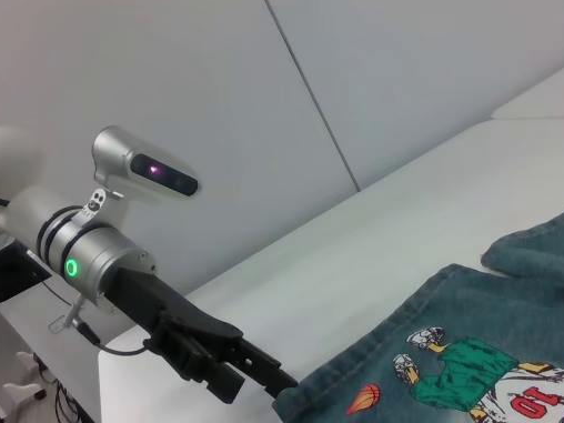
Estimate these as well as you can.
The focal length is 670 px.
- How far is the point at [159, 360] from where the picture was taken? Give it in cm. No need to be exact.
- ~71 cm
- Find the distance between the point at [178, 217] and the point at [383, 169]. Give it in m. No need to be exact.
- ~0.29 m
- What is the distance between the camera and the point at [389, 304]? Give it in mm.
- ~566 mm
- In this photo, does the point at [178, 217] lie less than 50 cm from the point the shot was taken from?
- no
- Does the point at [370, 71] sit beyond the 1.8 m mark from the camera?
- no
